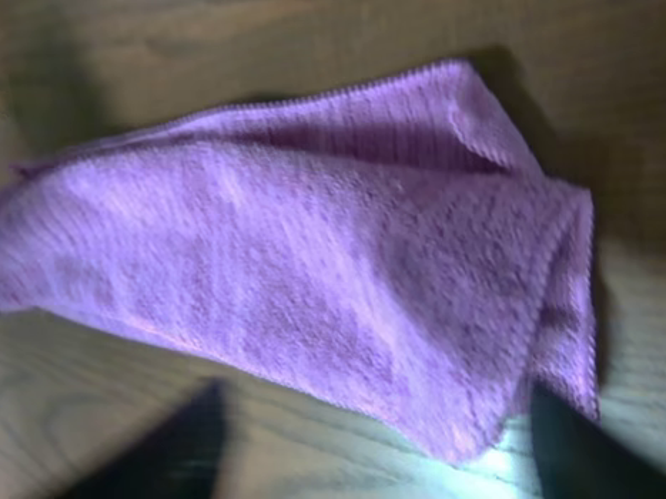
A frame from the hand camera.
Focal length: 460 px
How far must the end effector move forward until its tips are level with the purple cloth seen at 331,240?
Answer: about 6.3 centimeters
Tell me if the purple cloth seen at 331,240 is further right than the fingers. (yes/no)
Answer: no
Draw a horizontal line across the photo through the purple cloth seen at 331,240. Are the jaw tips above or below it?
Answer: below
